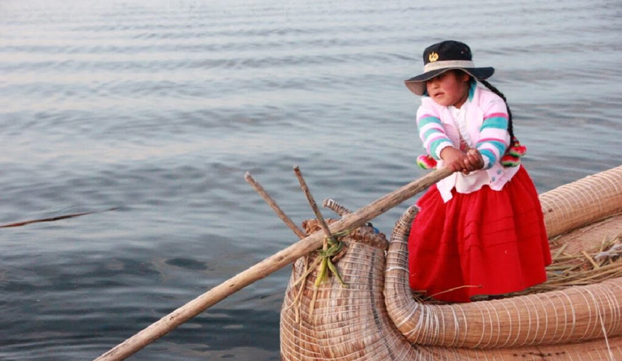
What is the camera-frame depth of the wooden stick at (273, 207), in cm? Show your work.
Edges: (244, 173), (303, 238)
Physical span parallel to the image plane ≈ 35.5 cm
Span in the image = sqrt((303 - 244)^2 + (238 - 173)^2) = 88 px
Focal length ≈ 810 px
Depth = focal length * physical span / span in the image = 810 * 35.5 / 88 = 326.8 cm
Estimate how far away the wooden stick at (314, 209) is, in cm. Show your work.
Edges: (293, 166), (333, 243)
Physical span parallel to the image plane ≈ 34.2 cm
Span in the image = sqrt((333 - 293)^2 + (243 - 166)^2) = 87 px
Depth = focal length * physical span / span in the image = 810 * 34.2 / 87 = 318.4 cm
